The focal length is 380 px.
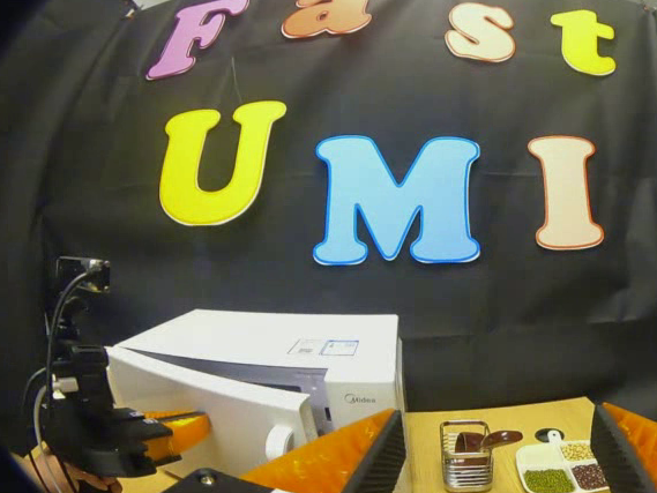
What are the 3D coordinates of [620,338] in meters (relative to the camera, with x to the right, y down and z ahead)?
(0.633, 0.245, 0.612)

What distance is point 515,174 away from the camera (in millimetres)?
705

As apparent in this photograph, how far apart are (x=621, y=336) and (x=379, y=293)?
0.566 meters

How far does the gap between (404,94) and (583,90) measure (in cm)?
45.2

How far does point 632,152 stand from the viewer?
2.104ft

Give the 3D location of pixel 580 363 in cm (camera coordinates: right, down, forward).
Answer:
(52.9, 30.1, 63.4)

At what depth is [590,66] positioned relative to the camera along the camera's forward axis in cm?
68.1

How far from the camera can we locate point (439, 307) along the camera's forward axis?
722mm

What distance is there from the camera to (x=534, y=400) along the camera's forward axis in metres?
0.655

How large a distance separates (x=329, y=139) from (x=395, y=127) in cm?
14.6

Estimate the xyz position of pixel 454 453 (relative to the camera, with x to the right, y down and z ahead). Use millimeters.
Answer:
(138, 313, 404)

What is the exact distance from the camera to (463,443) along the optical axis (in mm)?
418

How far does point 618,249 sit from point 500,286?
302 mm

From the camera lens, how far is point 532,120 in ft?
2.317

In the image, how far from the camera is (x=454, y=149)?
0.738 m

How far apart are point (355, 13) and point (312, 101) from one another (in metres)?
0.324

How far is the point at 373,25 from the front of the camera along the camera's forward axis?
80.2 centimetres

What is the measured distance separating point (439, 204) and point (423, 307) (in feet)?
0.799
